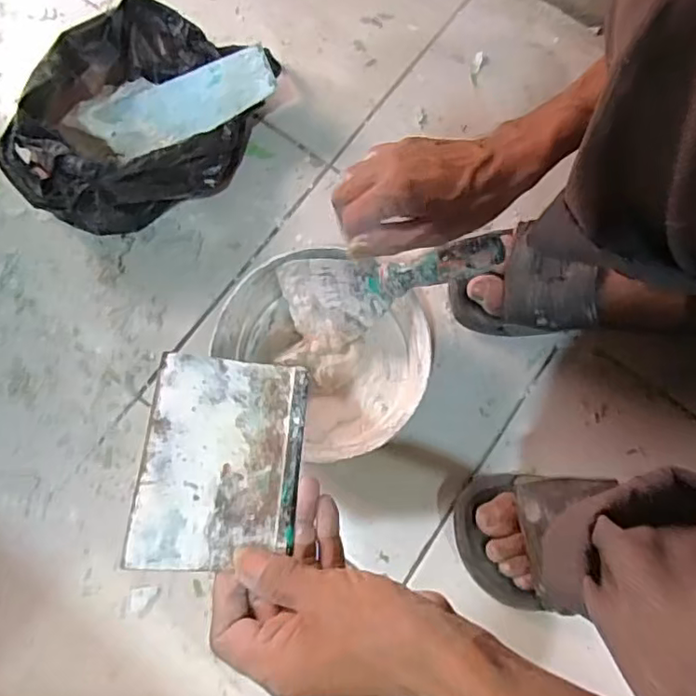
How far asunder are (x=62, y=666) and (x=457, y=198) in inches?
20.30

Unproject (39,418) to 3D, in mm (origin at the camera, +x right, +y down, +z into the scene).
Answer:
(-289, 63, 588)

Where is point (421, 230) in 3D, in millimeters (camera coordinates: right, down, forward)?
(49, -79, 383)

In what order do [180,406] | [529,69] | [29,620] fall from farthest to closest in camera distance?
[529,69], [29,620], [180,406]

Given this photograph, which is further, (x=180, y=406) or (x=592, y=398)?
(x=592, y=398)

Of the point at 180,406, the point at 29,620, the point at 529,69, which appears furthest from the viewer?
the point at 529,69

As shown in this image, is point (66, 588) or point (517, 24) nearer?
point (66, 588)

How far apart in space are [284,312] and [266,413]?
0.22 metres

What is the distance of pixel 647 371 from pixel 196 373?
0.43 metres

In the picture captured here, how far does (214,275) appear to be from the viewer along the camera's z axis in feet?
2.00

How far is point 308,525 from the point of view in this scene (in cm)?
36.5

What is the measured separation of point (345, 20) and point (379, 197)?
0.37 meters

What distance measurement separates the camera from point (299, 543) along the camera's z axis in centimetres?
36.0

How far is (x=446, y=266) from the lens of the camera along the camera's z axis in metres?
0.47

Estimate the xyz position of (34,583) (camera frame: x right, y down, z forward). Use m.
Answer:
(-0.274, 0.203, 0.568)

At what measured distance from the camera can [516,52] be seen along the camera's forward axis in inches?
24.50

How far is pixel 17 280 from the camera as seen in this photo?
0.61m

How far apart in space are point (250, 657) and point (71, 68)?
52.1cm

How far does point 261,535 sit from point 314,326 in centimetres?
23.7

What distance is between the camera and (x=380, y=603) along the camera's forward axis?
30.4 centimetres

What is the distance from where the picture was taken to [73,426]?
58.7 centimetres

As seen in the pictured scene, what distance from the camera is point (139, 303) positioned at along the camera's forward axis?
601mm

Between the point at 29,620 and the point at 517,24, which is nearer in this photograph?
the point at 29,620
